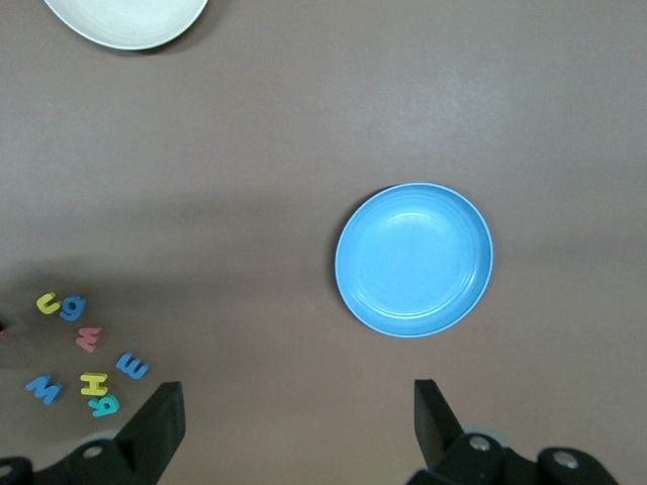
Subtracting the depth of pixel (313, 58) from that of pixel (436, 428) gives -33 cm.
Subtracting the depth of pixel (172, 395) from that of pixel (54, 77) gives 31 cm.
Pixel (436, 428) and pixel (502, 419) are 54 cm apart.
